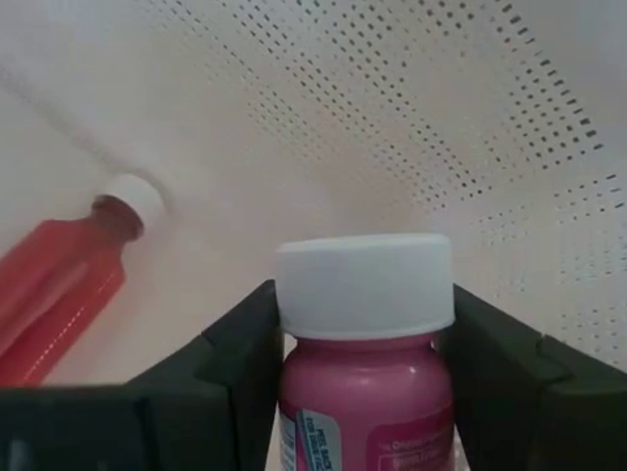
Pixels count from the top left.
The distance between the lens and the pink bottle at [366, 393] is 75 mm.
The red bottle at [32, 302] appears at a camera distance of 177 mm.
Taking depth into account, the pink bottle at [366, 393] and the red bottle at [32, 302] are 165 mm apart.
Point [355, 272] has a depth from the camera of 76 mm.
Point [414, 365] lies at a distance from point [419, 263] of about 19 mm.
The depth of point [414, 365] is 78 mm.
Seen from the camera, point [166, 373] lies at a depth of 62 mm.
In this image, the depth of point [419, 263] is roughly 77 mm.
